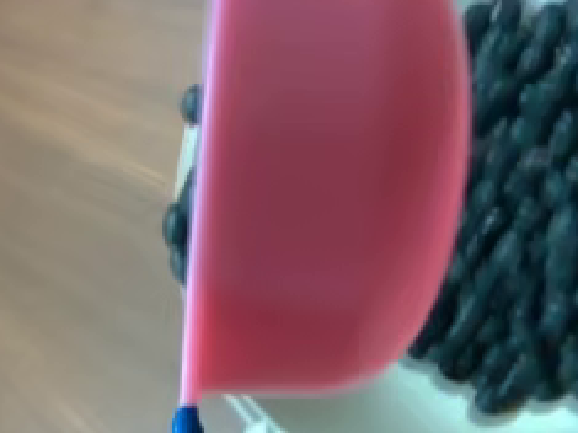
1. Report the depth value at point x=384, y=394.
Roughly 10 in.
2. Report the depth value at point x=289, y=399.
Roughly 9 in.
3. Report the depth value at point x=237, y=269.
Roughly 4 in.
